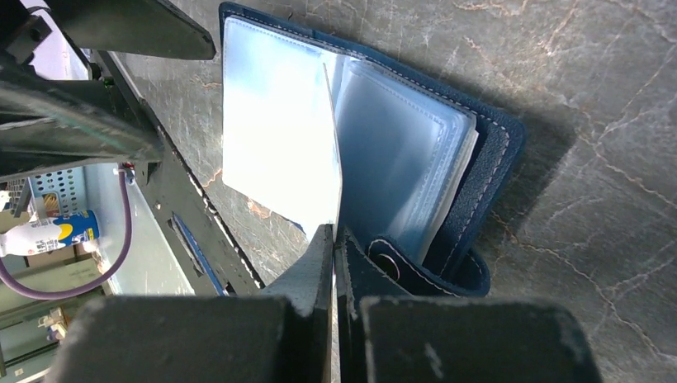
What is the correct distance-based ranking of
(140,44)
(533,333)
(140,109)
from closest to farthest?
(533,333) → (140,44) → (140,109)

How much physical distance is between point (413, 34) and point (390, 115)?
3.2 cm

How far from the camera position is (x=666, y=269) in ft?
0.295

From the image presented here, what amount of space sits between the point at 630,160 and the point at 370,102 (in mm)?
78

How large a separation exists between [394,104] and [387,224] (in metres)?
0.042

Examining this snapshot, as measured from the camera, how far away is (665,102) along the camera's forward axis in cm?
8.4

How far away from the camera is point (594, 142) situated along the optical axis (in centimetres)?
9.5

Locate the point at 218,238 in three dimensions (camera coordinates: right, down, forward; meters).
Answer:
(-0.098, 0.038, 0.293)

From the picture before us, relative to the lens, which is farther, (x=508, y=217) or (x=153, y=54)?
(x=153, y=54)

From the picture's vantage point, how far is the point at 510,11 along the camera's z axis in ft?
0.339

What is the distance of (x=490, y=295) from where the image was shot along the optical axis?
127 millimetres

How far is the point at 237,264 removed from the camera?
277mm

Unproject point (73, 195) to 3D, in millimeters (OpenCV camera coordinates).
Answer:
(-519, 7, 693)

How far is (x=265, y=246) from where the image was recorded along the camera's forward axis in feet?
0.785

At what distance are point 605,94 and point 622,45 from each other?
12 mm

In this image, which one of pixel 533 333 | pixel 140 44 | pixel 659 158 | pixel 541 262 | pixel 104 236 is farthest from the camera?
pixel 104 236

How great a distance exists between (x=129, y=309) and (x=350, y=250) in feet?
0.267

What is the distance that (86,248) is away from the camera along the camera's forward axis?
0.746m

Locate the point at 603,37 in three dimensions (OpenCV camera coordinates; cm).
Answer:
(6.7, -3.9, 8.9)

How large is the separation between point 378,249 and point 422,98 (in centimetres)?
5.3

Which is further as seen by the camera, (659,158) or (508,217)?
(508,217)

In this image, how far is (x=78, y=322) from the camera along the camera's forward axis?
0.034 metres
